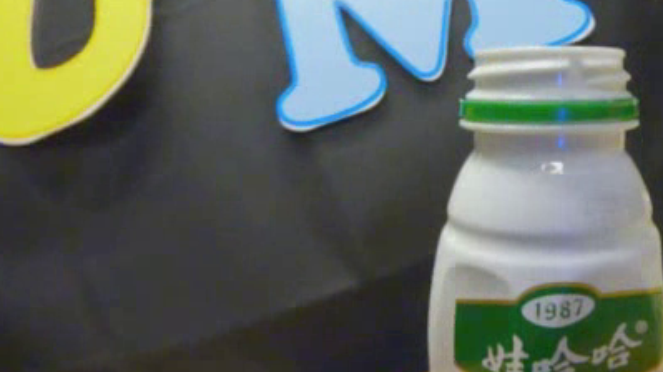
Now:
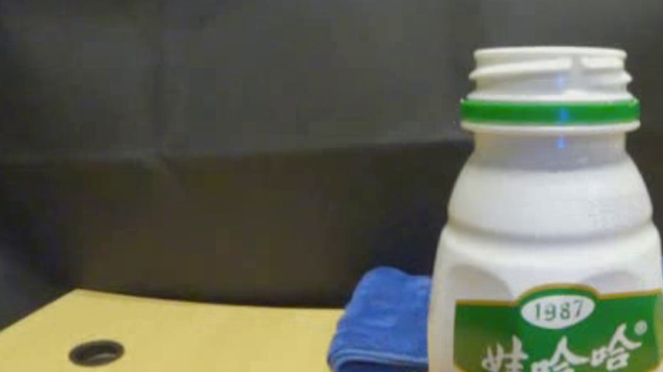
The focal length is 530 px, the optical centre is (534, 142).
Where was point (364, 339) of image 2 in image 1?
out of view
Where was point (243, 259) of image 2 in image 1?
out of view
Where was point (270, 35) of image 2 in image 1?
[165, 240]
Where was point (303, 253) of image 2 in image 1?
out of view
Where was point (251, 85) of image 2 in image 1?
[167, 285]
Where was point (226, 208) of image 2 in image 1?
out of view
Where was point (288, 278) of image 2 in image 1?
out of view
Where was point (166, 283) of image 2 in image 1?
out of view
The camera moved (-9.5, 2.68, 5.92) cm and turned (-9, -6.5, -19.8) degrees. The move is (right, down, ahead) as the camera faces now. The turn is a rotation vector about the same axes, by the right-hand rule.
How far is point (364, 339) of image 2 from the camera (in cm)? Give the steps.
Same point in image 1: out of view, so can't triangulate
Depth ≈ 37.3 cm
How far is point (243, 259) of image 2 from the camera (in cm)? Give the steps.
Same point in image 1: out of view, so can't triangulate
Depth ≈ 46.4 cm
